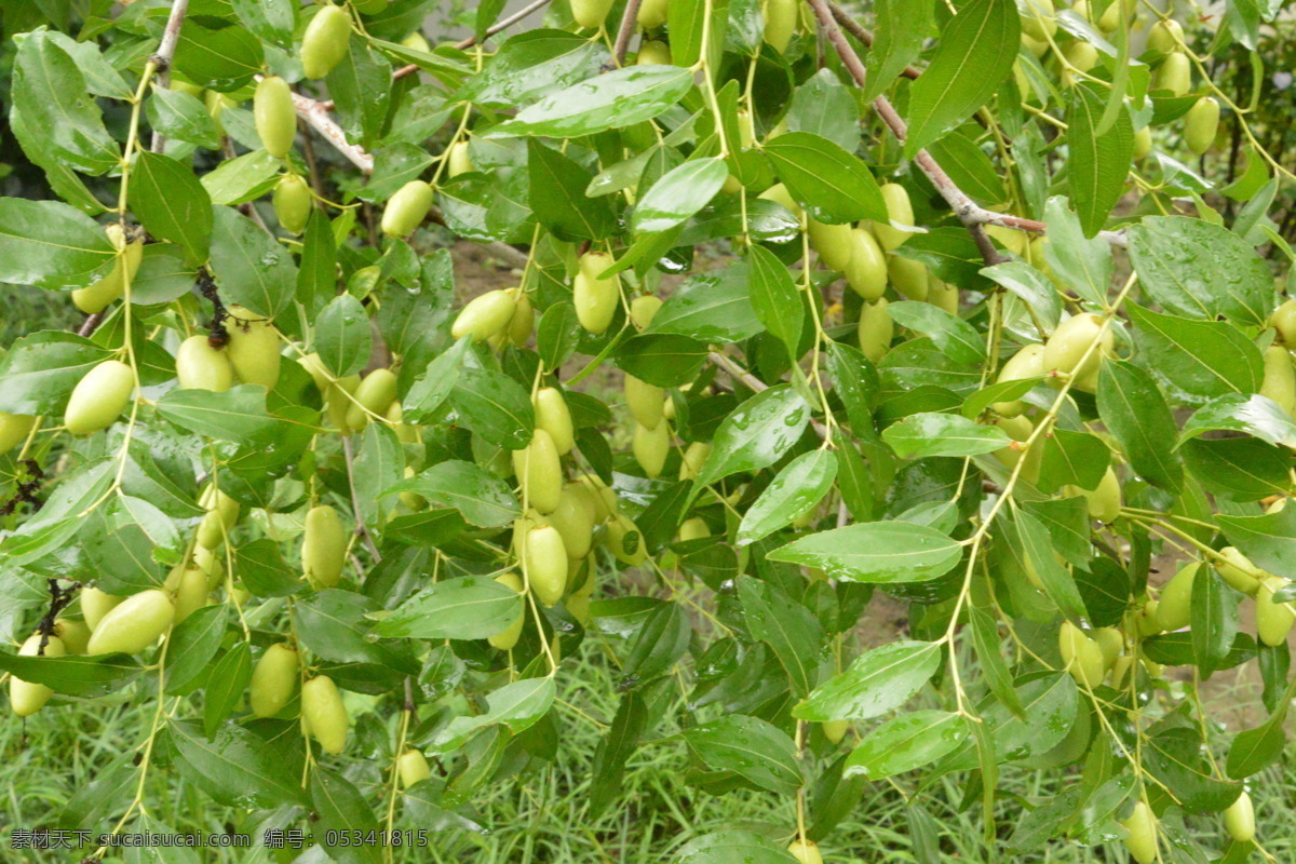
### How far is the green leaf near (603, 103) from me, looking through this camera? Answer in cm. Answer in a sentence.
I'd estimate 44.6 cm.

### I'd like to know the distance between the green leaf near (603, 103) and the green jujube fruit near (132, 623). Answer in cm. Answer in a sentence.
They're about 26.0 cm apart.

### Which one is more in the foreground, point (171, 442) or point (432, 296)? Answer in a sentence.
It's point (171, 442).

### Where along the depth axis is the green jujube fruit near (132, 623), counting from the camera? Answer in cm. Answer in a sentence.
Its depth is about 56.4 cm.

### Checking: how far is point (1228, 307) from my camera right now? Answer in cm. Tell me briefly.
Roughly 51.0 cm from the viewpoint.

